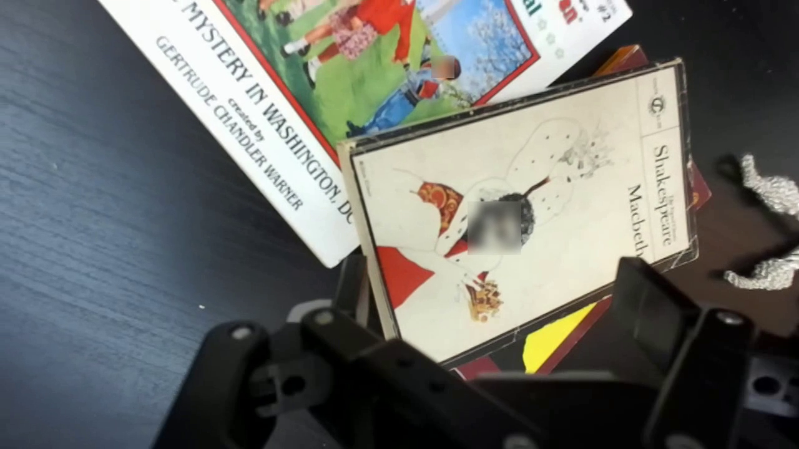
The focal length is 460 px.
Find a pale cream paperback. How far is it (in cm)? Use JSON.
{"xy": [518, 212], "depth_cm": 20.8}
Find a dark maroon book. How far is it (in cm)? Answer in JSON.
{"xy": [553, 340], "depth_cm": 25.3}
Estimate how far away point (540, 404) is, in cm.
8.8
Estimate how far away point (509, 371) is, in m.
0.246
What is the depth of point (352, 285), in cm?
13.4
